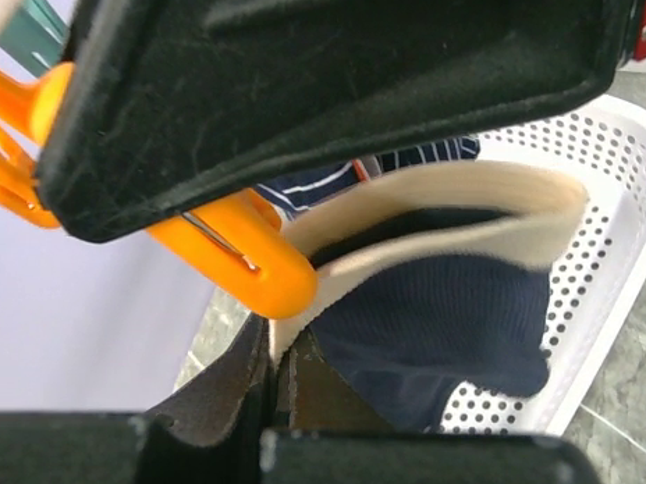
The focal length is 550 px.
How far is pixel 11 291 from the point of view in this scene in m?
0.425

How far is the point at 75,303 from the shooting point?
1.552ft

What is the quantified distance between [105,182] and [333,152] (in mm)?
33

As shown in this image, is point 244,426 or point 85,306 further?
point 85,306

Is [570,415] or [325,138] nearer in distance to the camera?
[325,138]

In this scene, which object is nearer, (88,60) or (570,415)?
(88,60)

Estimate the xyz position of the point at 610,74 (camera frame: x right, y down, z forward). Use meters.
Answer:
(0.040, -0.024, 0.078)

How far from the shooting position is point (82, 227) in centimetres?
7.8

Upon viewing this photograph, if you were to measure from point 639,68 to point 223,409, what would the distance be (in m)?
0.557

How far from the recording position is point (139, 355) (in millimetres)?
536

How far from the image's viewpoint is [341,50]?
0.075m

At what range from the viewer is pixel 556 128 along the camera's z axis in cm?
46.8

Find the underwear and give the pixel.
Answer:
[454, 317]

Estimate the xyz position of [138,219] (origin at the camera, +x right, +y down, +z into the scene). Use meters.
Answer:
(-0.028, -0.003, 0.081)

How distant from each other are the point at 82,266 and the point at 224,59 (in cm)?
45.4

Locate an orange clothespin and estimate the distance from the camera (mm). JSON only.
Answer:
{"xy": [259, 262], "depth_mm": 98}

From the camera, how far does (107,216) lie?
3.10 inches

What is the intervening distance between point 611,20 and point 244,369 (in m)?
0.078

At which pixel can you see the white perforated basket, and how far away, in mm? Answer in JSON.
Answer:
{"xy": [621, 185], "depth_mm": 456}

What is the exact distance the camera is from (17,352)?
0.436 metres

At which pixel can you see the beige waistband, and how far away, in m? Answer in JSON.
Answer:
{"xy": [419, 206], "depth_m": 0.121}
